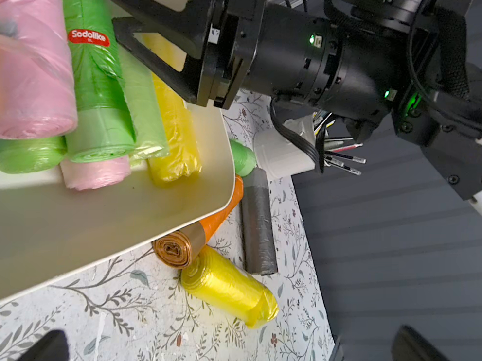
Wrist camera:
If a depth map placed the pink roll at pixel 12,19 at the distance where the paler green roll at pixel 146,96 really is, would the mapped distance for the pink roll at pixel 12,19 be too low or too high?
Too high
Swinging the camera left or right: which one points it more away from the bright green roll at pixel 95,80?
Right
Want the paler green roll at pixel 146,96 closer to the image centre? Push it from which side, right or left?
Left
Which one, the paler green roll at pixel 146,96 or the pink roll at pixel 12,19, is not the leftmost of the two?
The paler green roll
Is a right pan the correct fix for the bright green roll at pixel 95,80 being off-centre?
No
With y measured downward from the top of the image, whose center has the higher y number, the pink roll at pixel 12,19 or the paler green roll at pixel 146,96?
The paler green roll
